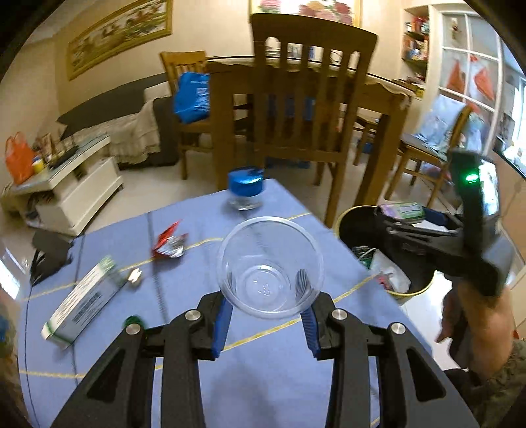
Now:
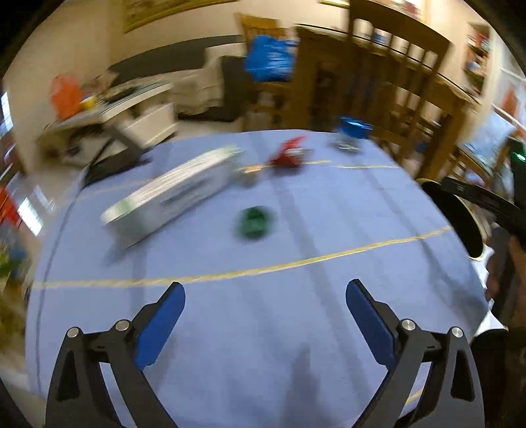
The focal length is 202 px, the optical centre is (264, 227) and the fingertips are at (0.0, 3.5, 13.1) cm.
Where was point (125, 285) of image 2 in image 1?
[70, 377]
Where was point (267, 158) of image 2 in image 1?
[151, 251]
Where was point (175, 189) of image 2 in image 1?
[75, 310]
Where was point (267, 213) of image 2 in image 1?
[141, 321]
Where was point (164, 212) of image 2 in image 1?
[77, 324]
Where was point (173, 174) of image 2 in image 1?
[73, 296]
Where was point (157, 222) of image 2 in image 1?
[75, 332]
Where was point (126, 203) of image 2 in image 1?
[51, 325]
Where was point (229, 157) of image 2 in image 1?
[106, 273]
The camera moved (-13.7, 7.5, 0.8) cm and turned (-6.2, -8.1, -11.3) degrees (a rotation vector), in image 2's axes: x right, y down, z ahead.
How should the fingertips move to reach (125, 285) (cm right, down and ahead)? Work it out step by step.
In image 1: (70, 377)
Lens distortion: too large to triangulate
Estimated depth ≈ 15.2 cm
Right of the camera ≈ -13.1 cm
Down from the camera ≈ 5.5 cm
Offset = (right, down, depth) - fingertips = (-13.1, 5.5, 15.2) - (0.0, 3.5, 13.1) = (-13.1, 2.0, 2.1) cm
If I closed now, would that point be between the fingertips? no
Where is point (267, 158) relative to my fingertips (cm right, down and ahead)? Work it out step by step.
In image 1: (151, 251)
Lens distortion: too large to triangulate
Estimated depth ≈ 29.3 cm
Right of the camera ≈ 0.4 cm
Down from the camera ≈ -10.3 cm
Offset = (right, down, depth) - fingertips = (0.4, -10.3, 29.3) - (0.0, 3.5, 13.1) = (0.4, -13.8, 16.2) cm
If I closed now, would that point be between the fingertips? no
